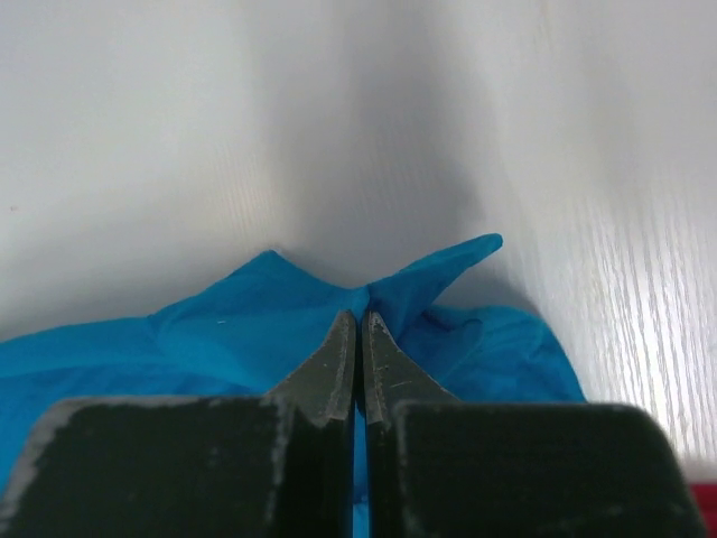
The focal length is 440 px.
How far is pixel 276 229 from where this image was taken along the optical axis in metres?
0.28

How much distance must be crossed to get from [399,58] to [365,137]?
0.149ft

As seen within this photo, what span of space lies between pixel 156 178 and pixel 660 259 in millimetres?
316

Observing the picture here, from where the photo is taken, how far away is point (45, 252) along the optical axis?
367 millimetres

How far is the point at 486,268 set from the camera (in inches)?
9.41

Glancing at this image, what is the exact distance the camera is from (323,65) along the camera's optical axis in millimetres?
255

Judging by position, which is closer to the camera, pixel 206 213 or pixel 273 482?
pixel 273 482

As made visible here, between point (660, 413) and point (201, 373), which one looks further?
point (201, 373)

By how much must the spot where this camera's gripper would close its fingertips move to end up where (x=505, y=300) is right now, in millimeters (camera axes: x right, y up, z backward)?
(78, 1, -88)

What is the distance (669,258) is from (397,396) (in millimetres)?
193

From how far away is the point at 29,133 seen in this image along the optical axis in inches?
13.87

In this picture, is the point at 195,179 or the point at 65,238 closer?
the point at 195,179

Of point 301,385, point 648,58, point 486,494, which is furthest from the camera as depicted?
point 648,58

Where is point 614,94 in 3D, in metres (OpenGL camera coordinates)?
(0.119, 0.084, -0.206)

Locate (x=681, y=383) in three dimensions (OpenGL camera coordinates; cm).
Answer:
(15.7, -5.5, -21.4)

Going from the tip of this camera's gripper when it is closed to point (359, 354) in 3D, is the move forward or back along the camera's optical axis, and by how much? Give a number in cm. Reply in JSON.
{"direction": "back", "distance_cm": 4.1}

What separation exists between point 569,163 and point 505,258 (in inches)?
2.24

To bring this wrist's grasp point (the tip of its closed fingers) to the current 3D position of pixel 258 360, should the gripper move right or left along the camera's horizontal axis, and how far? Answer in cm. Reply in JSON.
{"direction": "left", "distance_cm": 6.2}

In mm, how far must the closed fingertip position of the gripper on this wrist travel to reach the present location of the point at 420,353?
99

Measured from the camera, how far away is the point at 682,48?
195 millimetres

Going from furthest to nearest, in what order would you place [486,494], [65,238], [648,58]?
[65,238]
[648,58]
[486,494]

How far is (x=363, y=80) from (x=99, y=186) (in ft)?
0.74

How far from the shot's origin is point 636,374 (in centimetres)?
22.1

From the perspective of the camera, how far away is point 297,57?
0.852 ft

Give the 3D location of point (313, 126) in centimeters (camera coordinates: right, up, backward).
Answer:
(-3.0, 8.8, -26.3)

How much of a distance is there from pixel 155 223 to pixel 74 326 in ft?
0.35

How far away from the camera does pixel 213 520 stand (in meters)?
0.03
